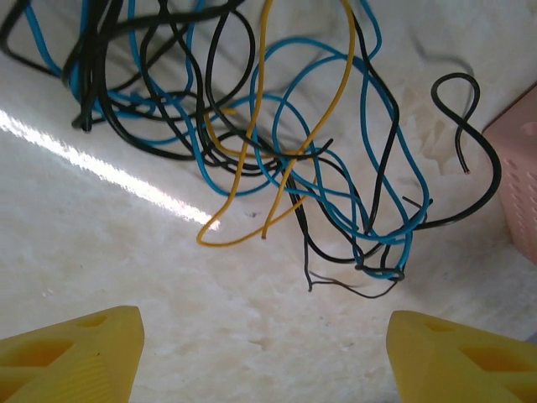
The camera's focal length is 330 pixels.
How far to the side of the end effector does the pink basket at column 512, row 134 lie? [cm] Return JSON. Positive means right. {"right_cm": 14.5}
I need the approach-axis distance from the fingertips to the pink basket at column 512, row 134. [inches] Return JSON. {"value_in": 4.8}
